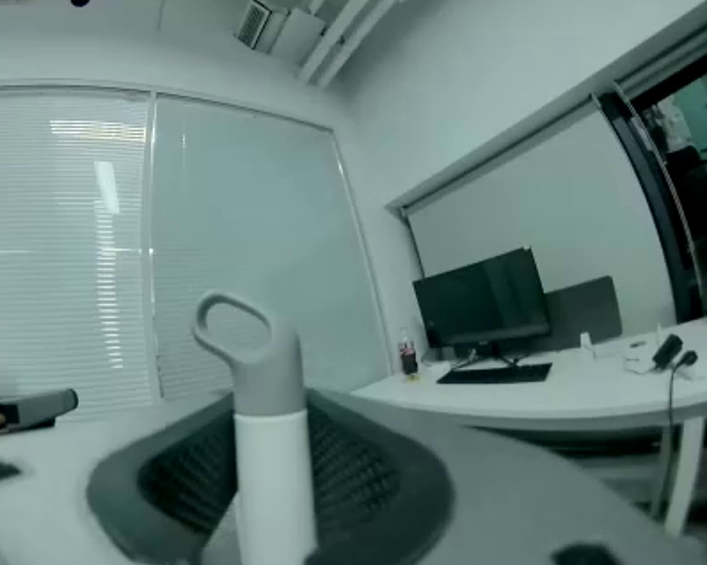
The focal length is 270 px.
What's the camera's distance to the spot at (421, 354)?
a) 3.16m b) 1.63m
b)
Need to know if the spot at (79, 349) is further from the camera than the spot at (436, 206).
a) No b) Yes
a)
Which is at a greater distance from the camera, the spot at (150, 84) or the spot at (356, 189)?
a) the spot at (356, 189) b) the spot at (150, 84)
a)
Estimate depth: the spot at (379, 265).
a) 1.04m b) 1.56m c) 2.33m d) 3.48m
b)
